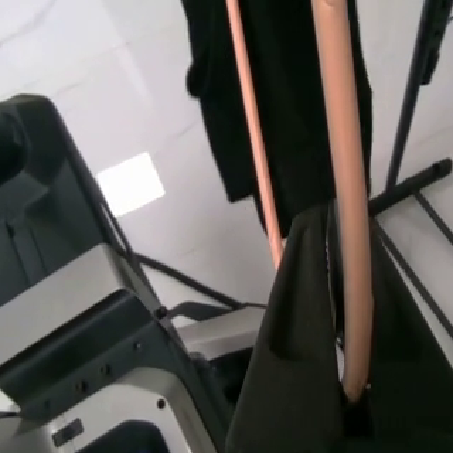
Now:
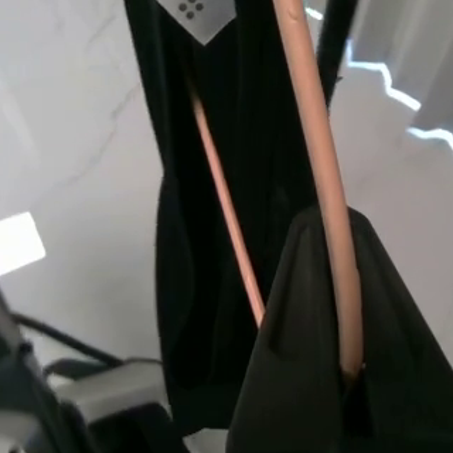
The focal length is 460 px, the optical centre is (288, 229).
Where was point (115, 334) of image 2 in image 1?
[230, 276]
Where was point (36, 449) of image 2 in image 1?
[175, 395]
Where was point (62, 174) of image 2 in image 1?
[177, 126]
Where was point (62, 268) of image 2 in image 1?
[182, 213]
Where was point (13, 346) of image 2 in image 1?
[153, 311]
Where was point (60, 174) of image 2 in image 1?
[174, 126]
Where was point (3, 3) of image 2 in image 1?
out of view
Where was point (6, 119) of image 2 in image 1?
[124, 75]
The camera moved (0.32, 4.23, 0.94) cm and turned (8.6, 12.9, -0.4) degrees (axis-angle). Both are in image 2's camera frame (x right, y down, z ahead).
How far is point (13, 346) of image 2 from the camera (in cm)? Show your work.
In image 1: (153, 311)
Lens distortion: small
With the camera's turn undone = (153, 311) rotated by (-8.6, -12.9, 0.4) degrees = (20, 396)
Disparity in y = 396 - 346 = 50 px
Pixels from centre = 396 - 229 = 167 px
Depth = (focal length * move down - pixels from centre * move ahead) / disparity = (460 * 4.23 - 167 * 0.94) / 50 = (1945.8 - 156.98) / 50 = 1788.82 / 50 = 35.8 cm
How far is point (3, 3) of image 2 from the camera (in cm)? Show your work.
In image 1: out of view, so can't triangulate
Depth by eye: about 162.2 cm
